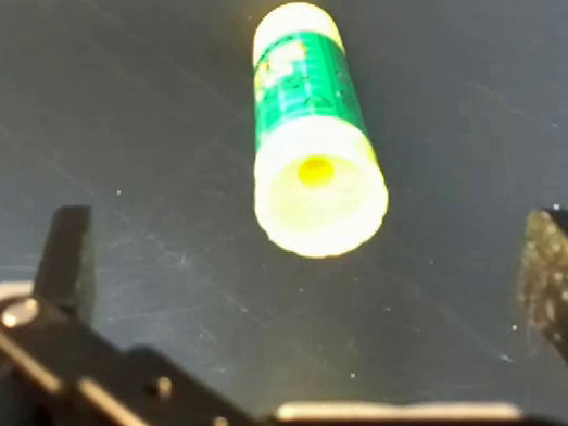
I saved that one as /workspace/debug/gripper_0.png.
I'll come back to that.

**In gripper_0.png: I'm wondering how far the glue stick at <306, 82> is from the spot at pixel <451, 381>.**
20.7 cm

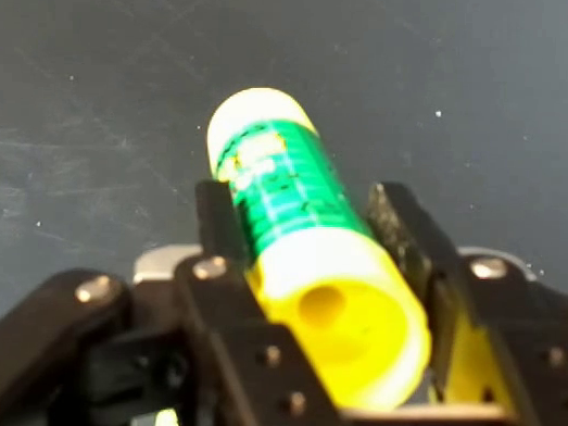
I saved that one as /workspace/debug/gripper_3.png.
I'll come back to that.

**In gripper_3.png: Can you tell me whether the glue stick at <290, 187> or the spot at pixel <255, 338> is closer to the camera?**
the spot at pixel <255, 338>

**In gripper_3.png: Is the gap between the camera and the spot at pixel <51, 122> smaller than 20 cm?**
no

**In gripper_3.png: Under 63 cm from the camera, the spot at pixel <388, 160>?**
yes

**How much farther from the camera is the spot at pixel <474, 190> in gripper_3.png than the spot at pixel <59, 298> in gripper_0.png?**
28.3 cm

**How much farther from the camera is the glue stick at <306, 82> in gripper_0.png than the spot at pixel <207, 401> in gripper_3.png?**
11.1 cm

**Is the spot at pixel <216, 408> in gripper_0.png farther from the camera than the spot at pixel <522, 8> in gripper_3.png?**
no

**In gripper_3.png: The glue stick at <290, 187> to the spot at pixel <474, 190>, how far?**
25.1 cm

